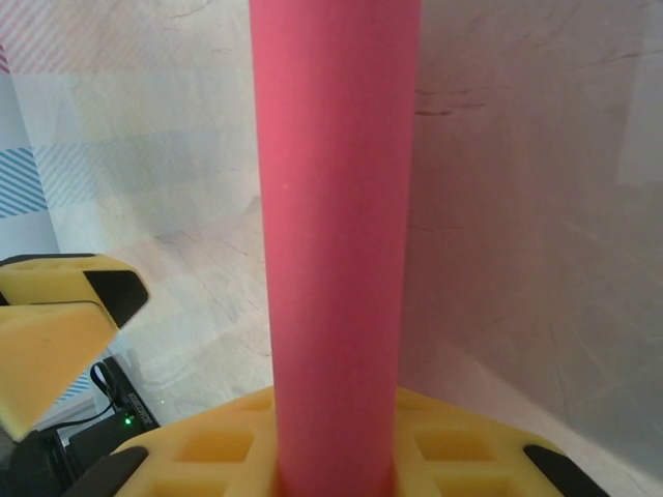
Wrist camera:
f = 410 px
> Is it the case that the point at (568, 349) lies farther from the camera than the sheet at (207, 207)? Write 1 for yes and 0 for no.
0
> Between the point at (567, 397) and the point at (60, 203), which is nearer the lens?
The point at (567, 397).
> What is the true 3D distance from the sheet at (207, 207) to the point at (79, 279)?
6.0 cm.
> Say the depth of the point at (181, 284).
23.3 cm.
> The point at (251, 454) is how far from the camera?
6.1 cm.
